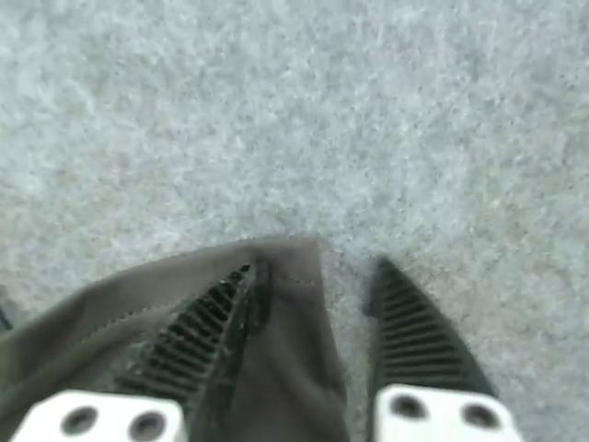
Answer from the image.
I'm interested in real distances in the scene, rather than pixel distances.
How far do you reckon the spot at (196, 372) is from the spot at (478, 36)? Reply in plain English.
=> The distance separating the spot at (196, 372) and the spot at (478, 36) is roughly 11.1 centimeters.
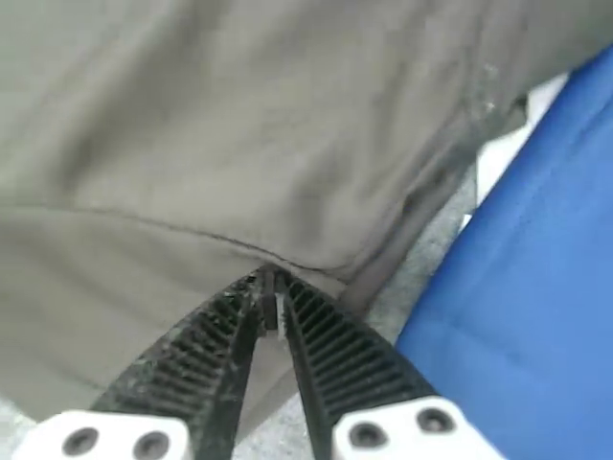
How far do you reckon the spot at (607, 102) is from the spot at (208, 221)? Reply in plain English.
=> The distance separating the spot at (607, 102) and the spot at (208, 221) is roughly 9.9 centimeters.
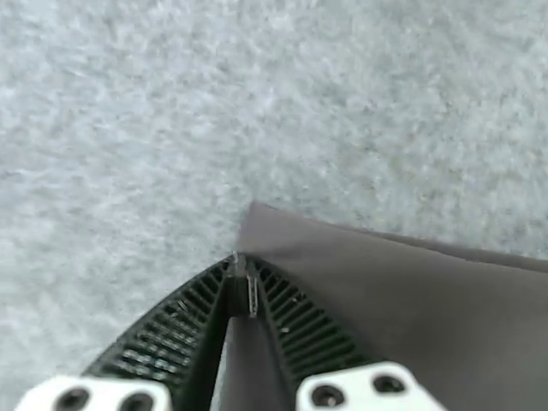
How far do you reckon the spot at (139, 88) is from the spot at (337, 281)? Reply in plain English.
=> The distance separating the spot at (139, 88) and the spot at (337, 281) is roughly 8.8 centimeters.
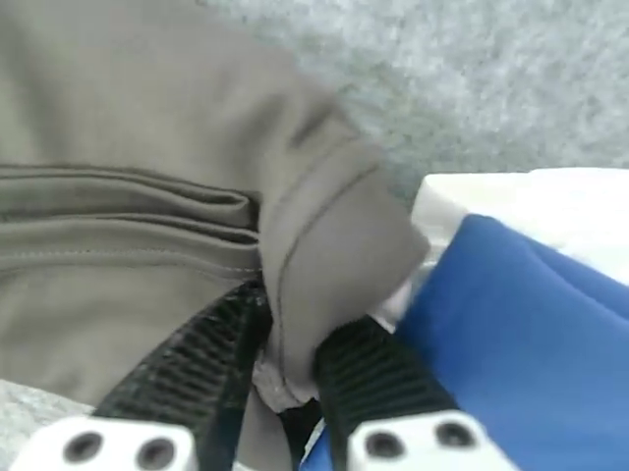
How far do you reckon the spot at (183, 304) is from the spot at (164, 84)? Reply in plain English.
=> The distance separating the spot at (183, 304) and the spot at (164, 84) is roughly 6.2 centimeters.
